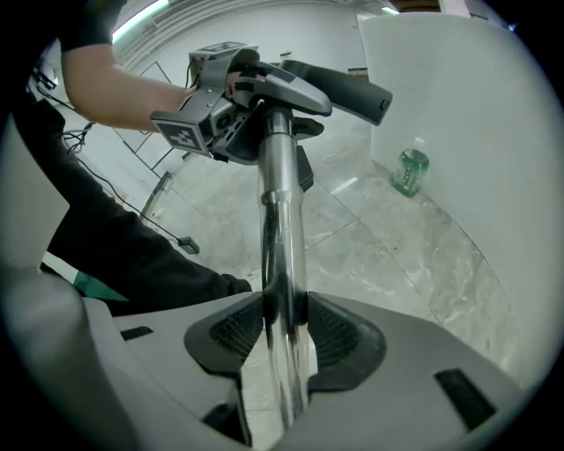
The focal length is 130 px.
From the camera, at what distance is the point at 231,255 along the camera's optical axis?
54.4cm

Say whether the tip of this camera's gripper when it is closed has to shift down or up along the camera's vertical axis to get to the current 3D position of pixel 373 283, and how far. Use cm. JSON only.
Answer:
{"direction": "down", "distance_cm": 10.5}

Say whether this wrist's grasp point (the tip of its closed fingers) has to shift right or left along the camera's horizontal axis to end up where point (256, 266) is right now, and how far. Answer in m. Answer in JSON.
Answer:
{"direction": "left", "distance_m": 0.097}

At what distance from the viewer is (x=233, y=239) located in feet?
1.932

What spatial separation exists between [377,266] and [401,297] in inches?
4.37

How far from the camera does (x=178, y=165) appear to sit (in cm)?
244.8

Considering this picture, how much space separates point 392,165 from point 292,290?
2.168 ft

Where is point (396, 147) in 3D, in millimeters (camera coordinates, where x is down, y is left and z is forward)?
(-312, -436, 390)

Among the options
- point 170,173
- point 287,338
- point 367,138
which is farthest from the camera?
point 170,173

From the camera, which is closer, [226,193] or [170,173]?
[226,193]

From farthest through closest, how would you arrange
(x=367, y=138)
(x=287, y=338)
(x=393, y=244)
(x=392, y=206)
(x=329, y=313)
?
(x=367, y=138), (x=392, y=206), (x=393, y=244), (x=287, y=338), (x=329, y=313)

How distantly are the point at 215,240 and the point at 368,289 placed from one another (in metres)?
0.675

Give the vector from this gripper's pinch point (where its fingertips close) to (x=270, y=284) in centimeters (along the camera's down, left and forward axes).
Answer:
(-0.5, 0.5, 0.0)

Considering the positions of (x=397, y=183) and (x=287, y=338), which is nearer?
(x=287, y=338)

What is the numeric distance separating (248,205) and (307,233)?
1.224 feet

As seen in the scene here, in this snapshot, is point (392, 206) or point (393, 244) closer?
point (393, 244)

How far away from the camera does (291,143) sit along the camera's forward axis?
0.412 ft

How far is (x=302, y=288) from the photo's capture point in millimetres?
107

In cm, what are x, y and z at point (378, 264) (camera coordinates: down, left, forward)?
(11.1, -27.1, 33.6)

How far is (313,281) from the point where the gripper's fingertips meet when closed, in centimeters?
30.8

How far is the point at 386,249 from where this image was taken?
0.348m

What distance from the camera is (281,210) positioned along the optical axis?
0.115 metres

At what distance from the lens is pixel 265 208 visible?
4.62 inches

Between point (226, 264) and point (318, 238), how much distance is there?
0.391 meters

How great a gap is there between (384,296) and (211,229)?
816mm

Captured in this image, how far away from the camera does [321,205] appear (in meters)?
0.513

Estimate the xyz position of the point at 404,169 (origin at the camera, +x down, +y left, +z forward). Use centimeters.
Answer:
(-19.6, -40.9, 34.6)
